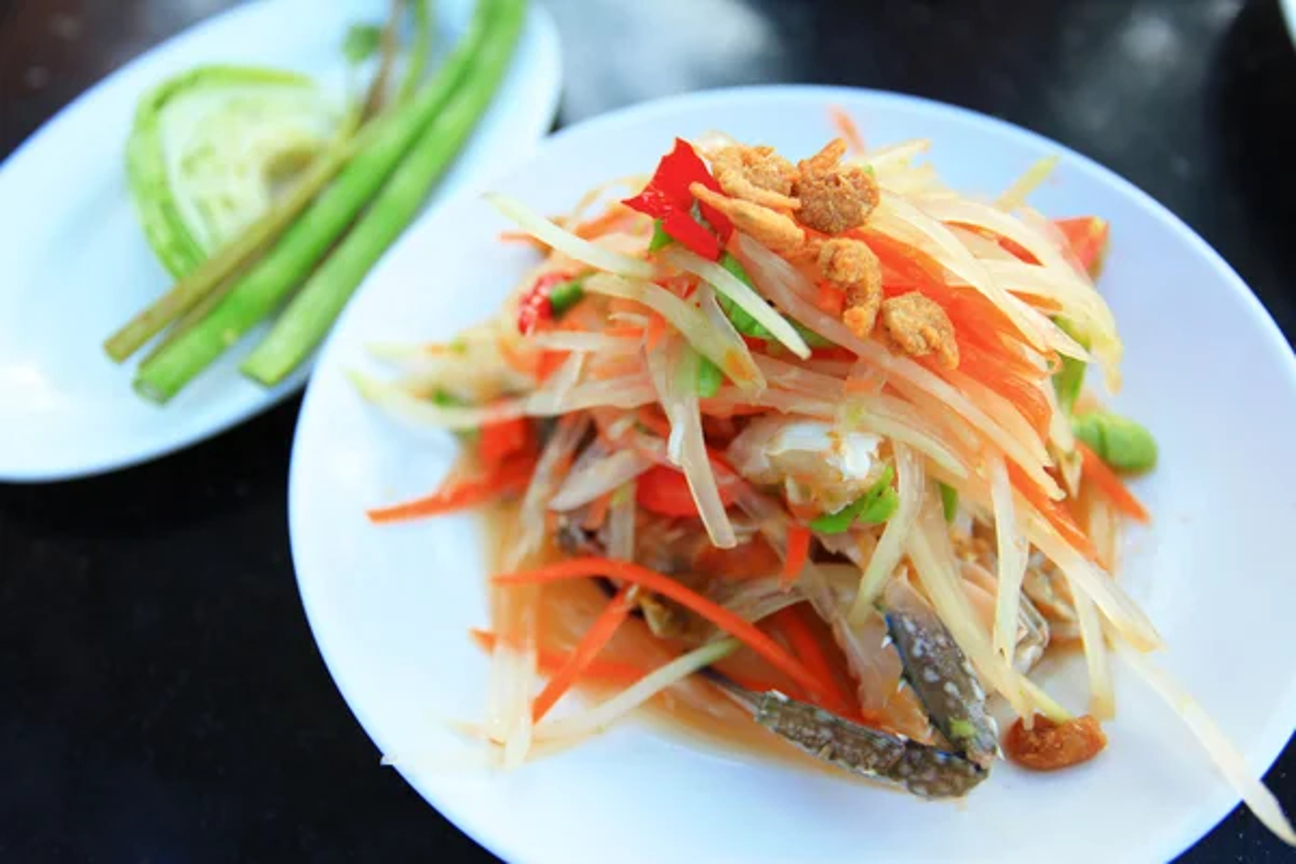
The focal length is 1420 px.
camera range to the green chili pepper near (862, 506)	289 mm
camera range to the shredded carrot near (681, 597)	315 mm
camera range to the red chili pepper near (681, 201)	282 mm
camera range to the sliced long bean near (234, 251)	408 mm
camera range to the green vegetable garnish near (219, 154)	443 mm
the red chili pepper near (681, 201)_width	15 mm
